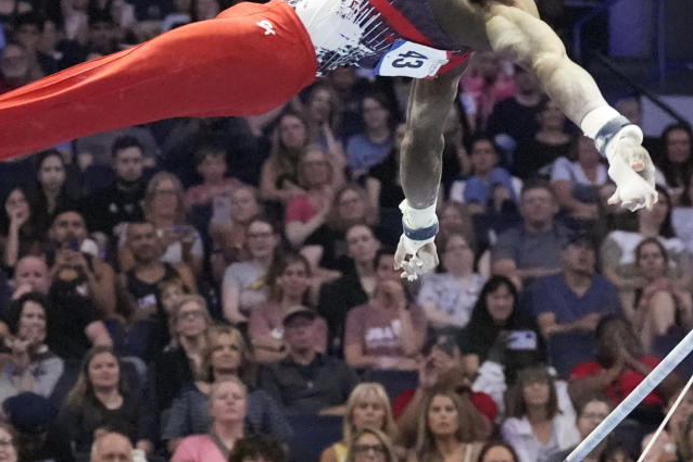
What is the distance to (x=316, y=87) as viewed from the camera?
17.8m

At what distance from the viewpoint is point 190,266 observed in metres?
15.6

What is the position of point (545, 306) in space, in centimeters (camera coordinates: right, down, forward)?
(101, 38, 1584)

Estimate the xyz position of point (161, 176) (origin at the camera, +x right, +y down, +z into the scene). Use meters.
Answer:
(-0.95, -0.28, 15.99)

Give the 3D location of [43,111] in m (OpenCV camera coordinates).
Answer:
(-0.78, -0.31, 8.00)

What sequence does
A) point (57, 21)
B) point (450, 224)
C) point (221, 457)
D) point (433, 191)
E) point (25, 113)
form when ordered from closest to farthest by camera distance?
point (25, 113)
point (433, 191)
point (221, 457)
point (450, 224)
point (57, 21)

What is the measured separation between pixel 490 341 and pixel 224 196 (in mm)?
2095

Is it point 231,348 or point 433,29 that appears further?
point 231,348

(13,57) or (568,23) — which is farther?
(568,23)

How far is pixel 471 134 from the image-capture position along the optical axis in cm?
1834

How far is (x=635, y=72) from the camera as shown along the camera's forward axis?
2200 cm

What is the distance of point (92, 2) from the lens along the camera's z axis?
63.4ft

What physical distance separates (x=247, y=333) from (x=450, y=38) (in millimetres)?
6949

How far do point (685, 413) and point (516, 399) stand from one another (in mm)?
769

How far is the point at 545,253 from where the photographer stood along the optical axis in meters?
16.6

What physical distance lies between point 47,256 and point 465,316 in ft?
6.98

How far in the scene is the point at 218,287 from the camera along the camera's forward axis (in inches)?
624

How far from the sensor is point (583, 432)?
552 inches

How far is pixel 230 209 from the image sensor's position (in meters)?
16.3

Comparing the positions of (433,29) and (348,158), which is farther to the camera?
(348,158)

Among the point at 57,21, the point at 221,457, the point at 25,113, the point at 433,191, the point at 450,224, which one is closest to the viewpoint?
the point at 25,113

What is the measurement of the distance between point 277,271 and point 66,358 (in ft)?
4.09

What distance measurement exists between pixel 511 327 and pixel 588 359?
447mm
